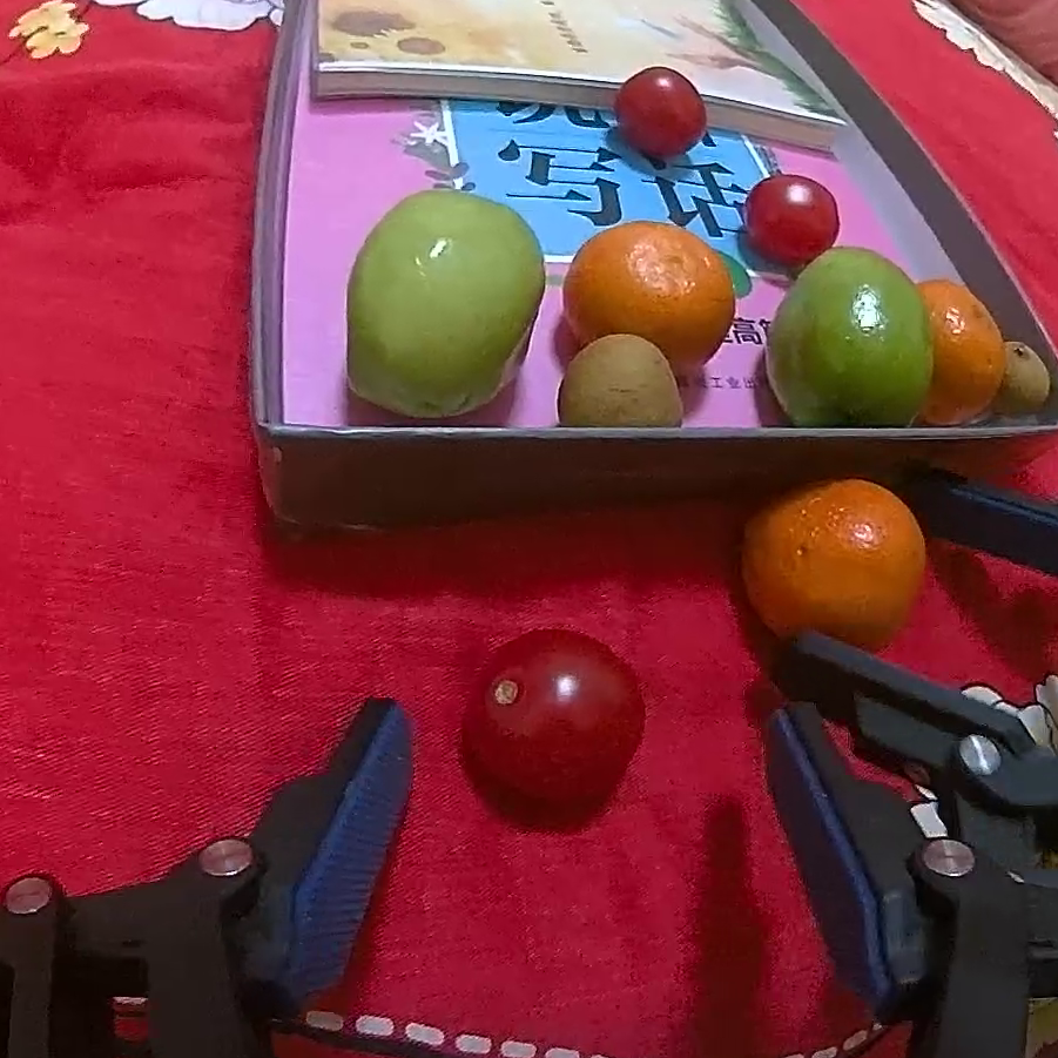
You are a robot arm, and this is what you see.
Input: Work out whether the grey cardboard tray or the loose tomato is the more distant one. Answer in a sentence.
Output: That would be the grey cardboard tray.
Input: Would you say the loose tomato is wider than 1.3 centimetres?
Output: Yep
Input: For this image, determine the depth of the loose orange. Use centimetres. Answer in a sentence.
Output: I'd estimate 14.2 centimetres.
